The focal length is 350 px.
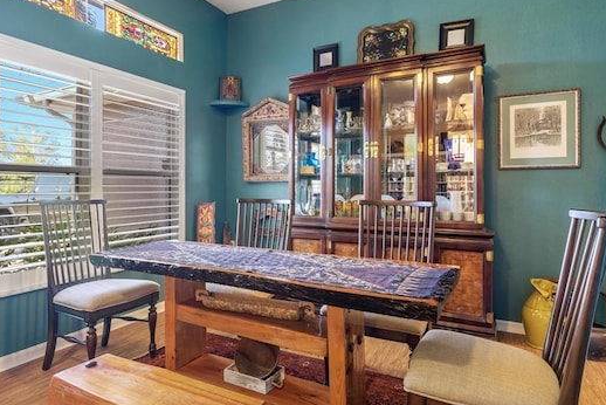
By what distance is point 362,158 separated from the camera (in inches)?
124

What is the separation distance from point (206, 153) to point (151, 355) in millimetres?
2145

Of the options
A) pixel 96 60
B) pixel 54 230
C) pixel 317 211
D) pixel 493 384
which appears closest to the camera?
pixel 493 384

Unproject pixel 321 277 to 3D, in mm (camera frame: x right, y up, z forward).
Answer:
(68, -301, 1440)

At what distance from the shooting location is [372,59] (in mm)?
3344

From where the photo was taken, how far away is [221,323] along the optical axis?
1.69m

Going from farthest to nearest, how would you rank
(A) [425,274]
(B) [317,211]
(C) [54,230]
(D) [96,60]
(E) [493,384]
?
(B) [317,211] > (D) [96,60] > (C) [54,230] > (A) [425,274] > (E) [493,384]

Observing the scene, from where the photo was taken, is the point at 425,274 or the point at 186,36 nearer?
the point at 425,274

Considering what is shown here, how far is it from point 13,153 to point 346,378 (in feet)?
7.84

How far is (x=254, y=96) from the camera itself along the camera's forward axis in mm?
3945

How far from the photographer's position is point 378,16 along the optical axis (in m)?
3.36

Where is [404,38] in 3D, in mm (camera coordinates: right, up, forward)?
(923, 1519, 3251)

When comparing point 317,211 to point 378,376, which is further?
point 317,211

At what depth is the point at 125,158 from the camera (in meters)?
2.94

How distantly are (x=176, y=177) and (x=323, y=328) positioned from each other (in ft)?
8.12

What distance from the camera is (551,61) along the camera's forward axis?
112 inches

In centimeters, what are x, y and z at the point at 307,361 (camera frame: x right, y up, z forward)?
(2, -103, 236)

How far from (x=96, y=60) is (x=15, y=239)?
1462 mm

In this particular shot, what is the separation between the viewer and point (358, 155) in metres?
3.19

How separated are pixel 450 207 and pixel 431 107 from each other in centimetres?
81

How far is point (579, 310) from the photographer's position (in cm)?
121

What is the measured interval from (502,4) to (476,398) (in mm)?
3077

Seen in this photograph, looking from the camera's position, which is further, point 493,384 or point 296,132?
point 296,132
